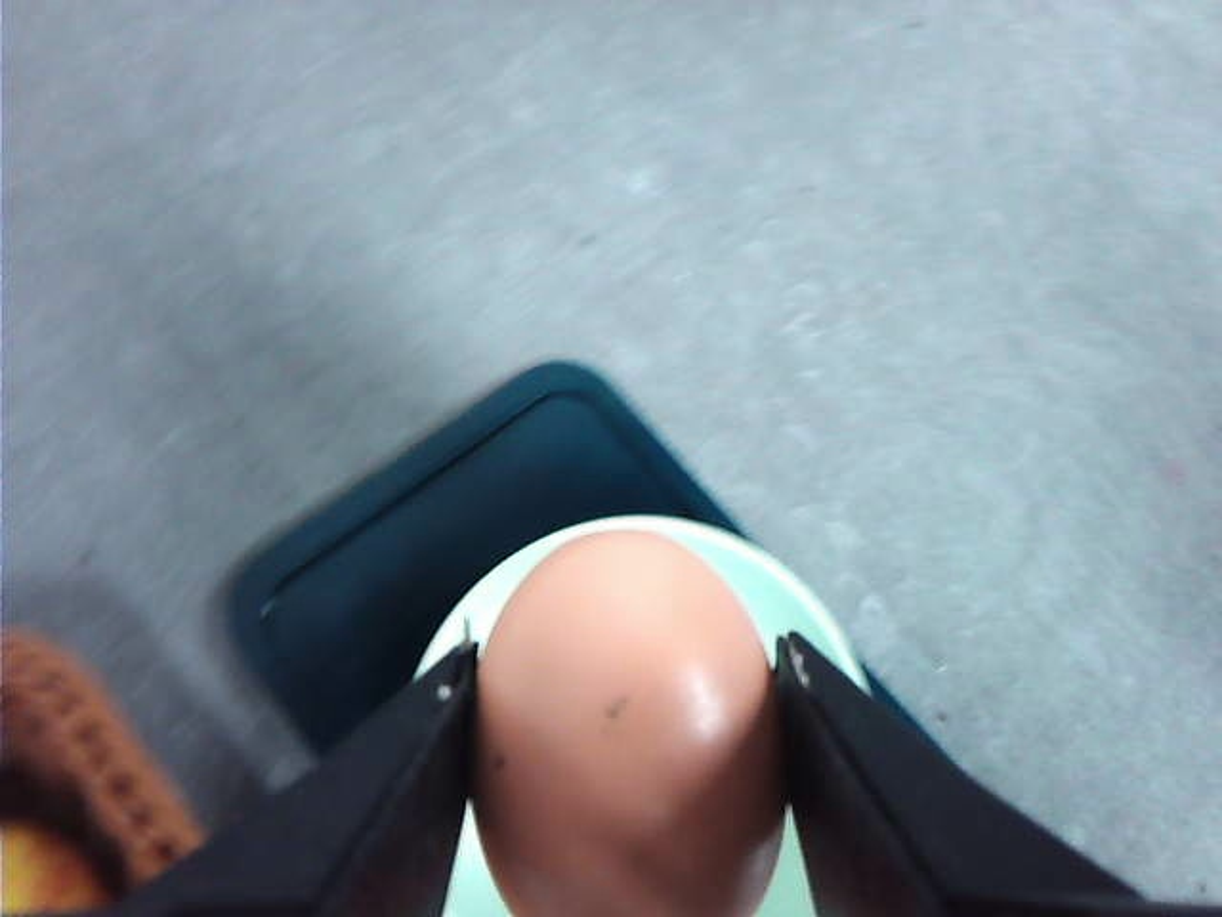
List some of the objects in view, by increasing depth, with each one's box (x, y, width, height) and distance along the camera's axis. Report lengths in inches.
- brown woven basket: [0, 629, 202, 265]; 8.8 in
- light green plate: [418, 516, 449, 401]; 10.8 in
- dark blue tray: [231, 363, 510, 388]; 12.0 in

